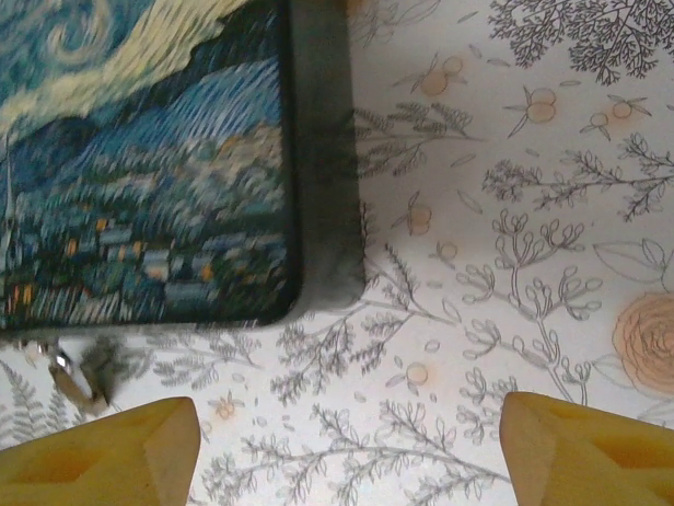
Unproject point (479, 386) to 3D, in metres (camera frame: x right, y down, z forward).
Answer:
(0.060, 0.055, 0.176)

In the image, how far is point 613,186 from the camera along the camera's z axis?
0.168 m

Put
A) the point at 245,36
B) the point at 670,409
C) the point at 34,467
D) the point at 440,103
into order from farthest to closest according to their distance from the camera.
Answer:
the point at 440,103 → the point at 670,409 → the point at 245,36 → the point at 34,467

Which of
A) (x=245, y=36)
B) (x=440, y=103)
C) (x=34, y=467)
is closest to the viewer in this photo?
(x=34, y=467)

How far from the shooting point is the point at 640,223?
0.538 feet

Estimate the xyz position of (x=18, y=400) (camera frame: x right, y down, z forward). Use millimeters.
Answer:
(-185, 86, 249)

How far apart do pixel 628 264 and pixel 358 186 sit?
115mm

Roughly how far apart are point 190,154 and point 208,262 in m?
0.032

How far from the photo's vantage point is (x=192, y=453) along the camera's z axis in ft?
0.302

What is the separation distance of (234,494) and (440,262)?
0.147 m

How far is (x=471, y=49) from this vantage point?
190 millimetres

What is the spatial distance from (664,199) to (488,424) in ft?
0.370

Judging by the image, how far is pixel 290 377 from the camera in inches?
7.92

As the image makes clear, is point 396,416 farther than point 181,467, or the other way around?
point 396,416

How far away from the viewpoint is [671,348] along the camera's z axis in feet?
0.516

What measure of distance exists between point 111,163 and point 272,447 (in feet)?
0.468

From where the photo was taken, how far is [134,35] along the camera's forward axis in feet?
0.444

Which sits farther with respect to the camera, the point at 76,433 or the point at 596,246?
the point at 596,246

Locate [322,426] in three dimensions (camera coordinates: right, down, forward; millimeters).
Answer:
(-7, 79, 195)

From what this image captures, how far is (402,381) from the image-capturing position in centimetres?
18.6

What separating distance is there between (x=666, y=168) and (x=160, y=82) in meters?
0.187

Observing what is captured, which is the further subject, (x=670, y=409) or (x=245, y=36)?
(x=670, y=409)

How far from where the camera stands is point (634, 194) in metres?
0.166
